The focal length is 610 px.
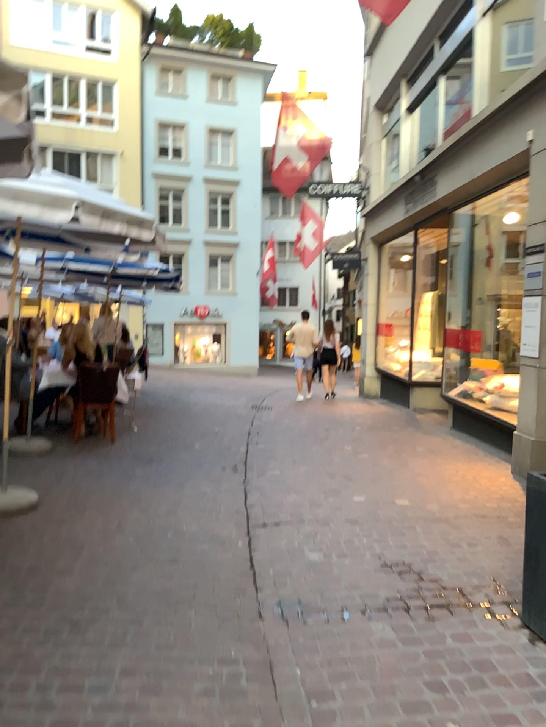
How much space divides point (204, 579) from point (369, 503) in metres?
1.76

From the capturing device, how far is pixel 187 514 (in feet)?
14.1

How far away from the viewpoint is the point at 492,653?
2.55 meters

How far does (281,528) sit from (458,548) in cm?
113

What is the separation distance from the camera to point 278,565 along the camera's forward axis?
347 cm

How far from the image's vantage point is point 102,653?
8.11 feet

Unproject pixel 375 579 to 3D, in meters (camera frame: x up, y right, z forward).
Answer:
(-1.20, 0.56, 3.27)

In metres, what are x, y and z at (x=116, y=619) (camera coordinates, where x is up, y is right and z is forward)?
(-1.20, -0.70, 2.76)

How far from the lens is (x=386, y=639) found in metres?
2.66

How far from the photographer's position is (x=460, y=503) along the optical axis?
4.57m

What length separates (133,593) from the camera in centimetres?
302

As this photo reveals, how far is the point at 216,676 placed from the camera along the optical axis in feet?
7.73

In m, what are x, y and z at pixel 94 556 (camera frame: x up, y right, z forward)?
(-1.14, -1.01, 3.45)

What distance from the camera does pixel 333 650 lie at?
8.44 ft
